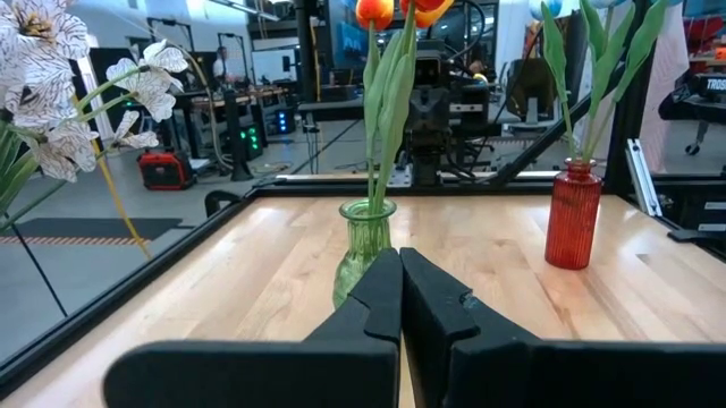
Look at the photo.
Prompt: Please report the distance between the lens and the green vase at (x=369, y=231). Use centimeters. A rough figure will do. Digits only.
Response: 31

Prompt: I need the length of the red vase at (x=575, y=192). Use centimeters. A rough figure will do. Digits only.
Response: 13

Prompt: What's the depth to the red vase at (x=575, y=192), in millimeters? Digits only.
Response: 440

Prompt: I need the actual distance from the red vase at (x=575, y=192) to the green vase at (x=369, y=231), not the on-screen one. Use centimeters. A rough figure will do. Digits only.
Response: 28

